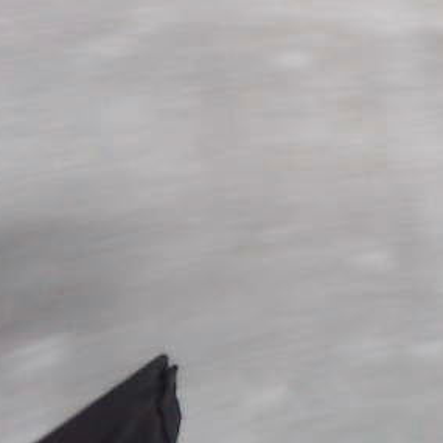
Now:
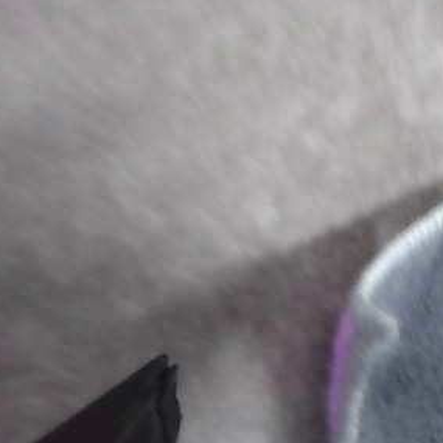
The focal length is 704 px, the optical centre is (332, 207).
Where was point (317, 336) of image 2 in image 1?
out of view
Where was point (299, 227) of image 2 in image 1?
out of view
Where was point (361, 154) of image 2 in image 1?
out of view
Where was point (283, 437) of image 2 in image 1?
out of view
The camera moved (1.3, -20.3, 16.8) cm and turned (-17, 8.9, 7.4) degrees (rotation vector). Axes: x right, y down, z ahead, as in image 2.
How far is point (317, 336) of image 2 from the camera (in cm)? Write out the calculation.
Same point in image 1: out of view, so can't triangulate
Estimated depth ~ 15.9 cm
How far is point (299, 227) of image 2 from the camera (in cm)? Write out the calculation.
Same point in image 1: out of view, so can't triangulate
Estimated depth ~ 16.0 cm
